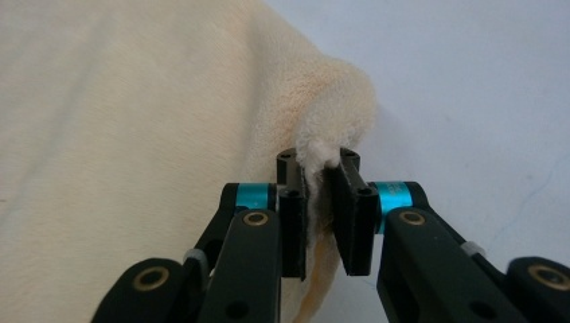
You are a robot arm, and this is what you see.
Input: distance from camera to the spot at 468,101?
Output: About 13.7 cm.
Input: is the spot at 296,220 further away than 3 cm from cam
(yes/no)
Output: Yes.
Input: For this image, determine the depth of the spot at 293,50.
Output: About 15.2 cm.
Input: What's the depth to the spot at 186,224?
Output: About 13.6 cm.
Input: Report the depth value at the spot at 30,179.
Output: About 15.8 cm.
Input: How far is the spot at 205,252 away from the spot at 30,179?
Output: About 14.9 cm.
